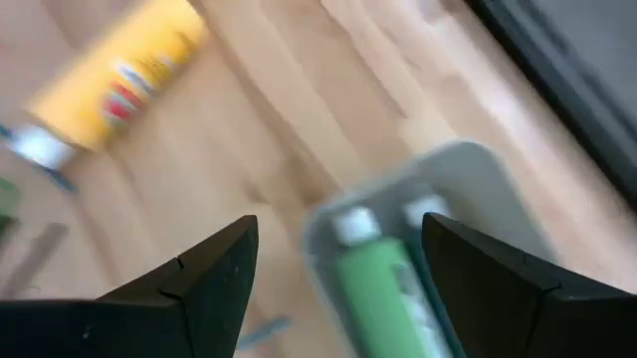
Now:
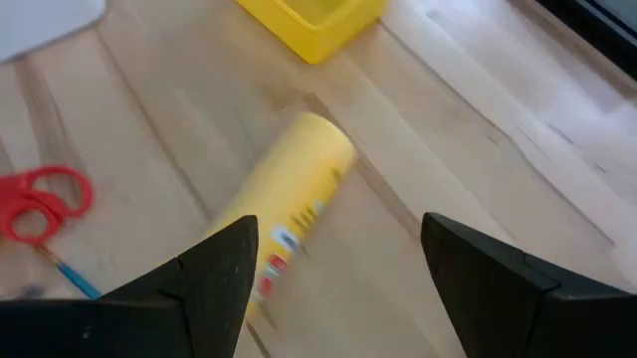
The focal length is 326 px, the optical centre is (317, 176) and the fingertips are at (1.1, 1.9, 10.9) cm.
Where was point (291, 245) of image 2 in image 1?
[139, 82]
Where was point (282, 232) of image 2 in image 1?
[123, 67]
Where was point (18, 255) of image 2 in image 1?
out of view
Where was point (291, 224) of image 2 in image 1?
[137, 65]
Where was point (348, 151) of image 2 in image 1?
[199, 21]
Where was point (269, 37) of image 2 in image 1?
out of view
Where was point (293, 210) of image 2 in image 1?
[140, 56]
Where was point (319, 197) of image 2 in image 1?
[169, 54]
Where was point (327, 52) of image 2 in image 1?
out of view
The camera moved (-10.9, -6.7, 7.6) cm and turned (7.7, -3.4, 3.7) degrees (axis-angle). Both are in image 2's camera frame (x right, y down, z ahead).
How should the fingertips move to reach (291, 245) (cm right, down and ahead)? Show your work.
Same point in image 1: (139, 82)
Lens distortion: small
Corrected for the turn = (139, 82) rotated by (-7.7, 3.4, -3.7) degrees = (164, 140)
Disparity in x = 164 − 291 = -127 px
Pixels from centre = 164 − 317 = -153 px
Depth = (focal length × move right − pixels from centre × move ahead) / disparity = (326 × (-10.9) − (-153) × 7.6) / (-127) = (-3553.4 − (-1162.8)) / (-127) = -2390.6 / (-127) = 18.8 cm
Right of the camera = (x − centre x) × depth / focal length = (291 − 317) × 18.8 / 326 = -1.5 cm
Down from the camera = (y − centre y) × depth / focal length = (245 − 176) × 18.8 / 326 = 4.0 cm
Offset = (right, down, depth) − fingertips = (-1.5, 4.0, 18.8) − (1.1, 1.9, 10.9) = (-2.6, 2.1, 7.9) cm
Between the fingers? no
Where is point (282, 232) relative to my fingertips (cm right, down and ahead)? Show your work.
Same point in image 1: (123, 67)
Lens distortion: small
Corrected for the turn = (123, 67) rotated by (-7.7, 3.4, -3.7) degrees = (149, 128)
Disparity in x = 149 − 282 = -133 px
Pixels from centre = 149 − 317 = -168 px
Depth = (focal length × move right − pixels from centre × move ahead) / disparity = (326 × (-10.9) − (-168) × 7.6) / (-133) = (-3553.4 − (-1276.8)) / (-133) = -2276.6 / (-133) = 17.1 cm
Right of the camera = (x − centre x) × depth / focal length = (282 − 317) × 17.1 / 326 = -1.8 cm
Down from the camera = (y − centre y) × depth / focal length = (232 − 176) × 17.1 / 326 = 2.9 cm
Offset = (right, down, depth) − fingertips = (-1.8, 2.9, 17.1) − (1.1, 1.9, 10.9) = (-2.9, 1.0, 6.2) cm
Between the fingers? no
